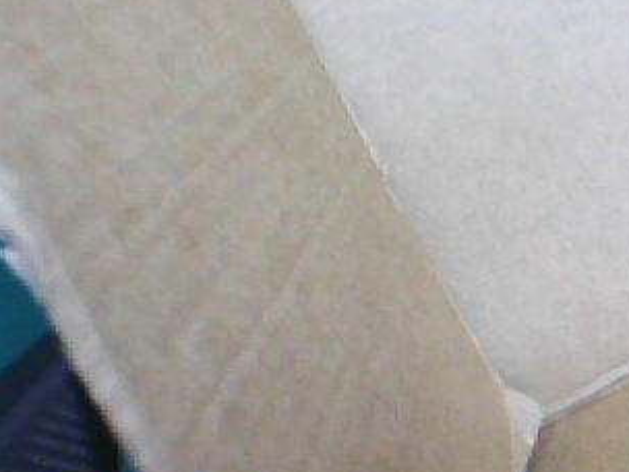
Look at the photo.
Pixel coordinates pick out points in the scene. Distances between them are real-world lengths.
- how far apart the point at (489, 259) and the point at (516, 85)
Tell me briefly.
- Looks like 3.6cm.
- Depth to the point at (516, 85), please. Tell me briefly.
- Depth: 19.9cm.
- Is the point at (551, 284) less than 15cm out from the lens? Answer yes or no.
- No
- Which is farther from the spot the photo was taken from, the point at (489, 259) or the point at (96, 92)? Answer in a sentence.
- The farther one is the point at (489, 259).
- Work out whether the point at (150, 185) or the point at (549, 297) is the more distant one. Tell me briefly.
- The point at (549, 297).
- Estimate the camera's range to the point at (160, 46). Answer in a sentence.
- The depth is 13.9cm.
